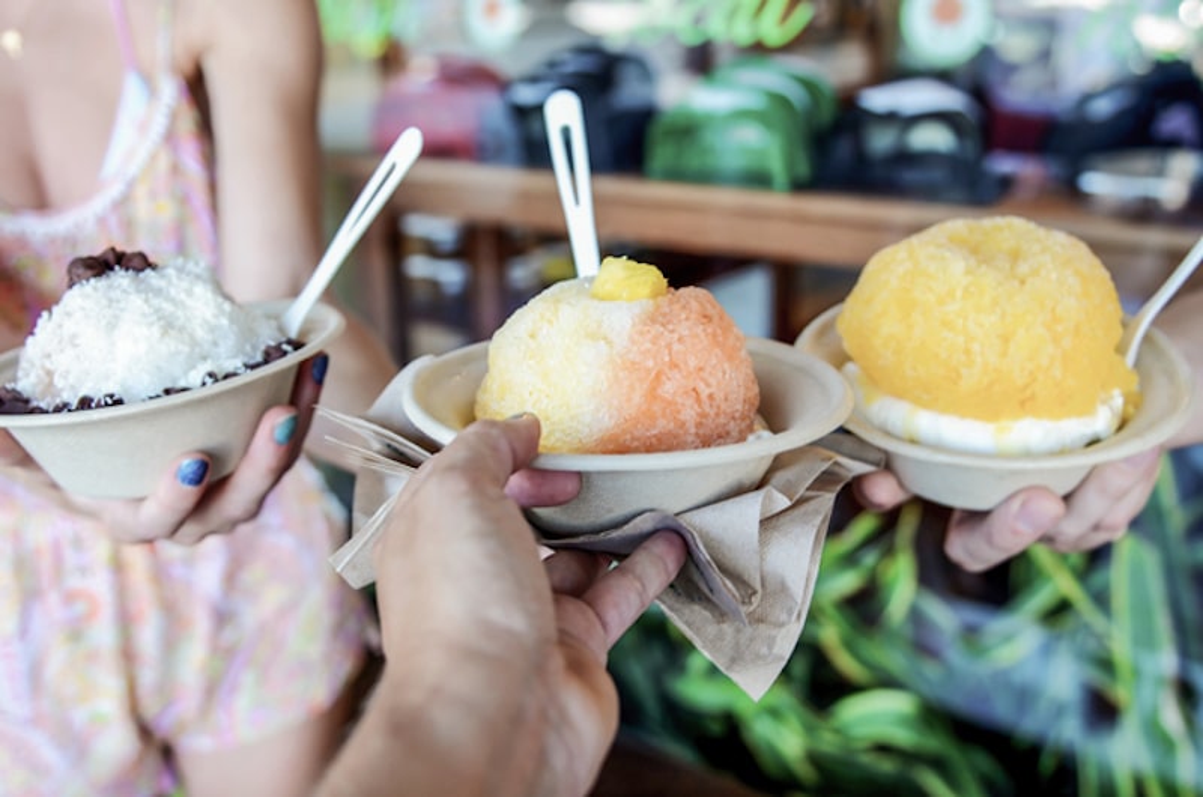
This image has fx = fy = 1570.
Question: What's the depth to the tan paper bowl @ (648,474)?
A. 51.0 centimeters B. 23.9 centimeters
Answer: A

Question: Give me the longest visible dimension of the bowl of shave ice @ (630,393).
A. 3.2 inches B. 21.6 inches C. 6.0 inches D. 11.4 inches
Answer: C

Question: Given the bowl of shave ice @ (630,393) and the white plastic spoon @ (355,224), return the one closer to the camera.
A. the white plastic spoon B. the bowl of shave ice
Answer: B

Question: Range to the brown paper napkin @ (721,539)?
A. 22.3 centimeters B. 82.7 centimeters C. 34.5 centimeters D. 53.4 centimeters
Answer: D

